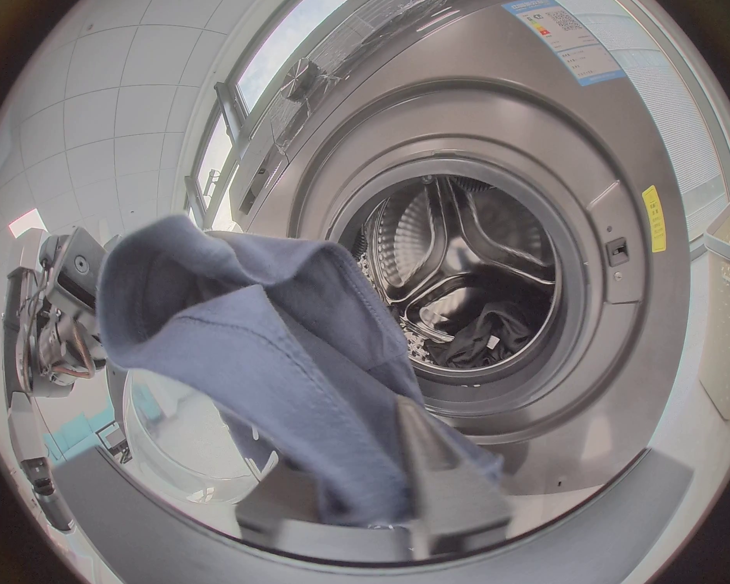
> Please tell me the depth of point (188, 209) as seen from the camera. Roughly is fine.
About 2.35 meters
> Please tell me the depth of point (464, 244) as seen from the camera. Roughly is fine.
About 0.41 meters
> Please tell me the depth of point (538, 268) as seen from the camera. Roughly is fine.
About 0.35 meters
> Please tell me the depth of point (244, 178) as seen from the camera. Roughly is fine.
About 0.29 meters
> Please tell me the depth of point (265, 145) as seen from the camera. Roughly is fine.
About 0.24 meters
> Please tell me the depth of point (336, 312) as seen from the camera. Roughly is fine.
About 0.13 meters
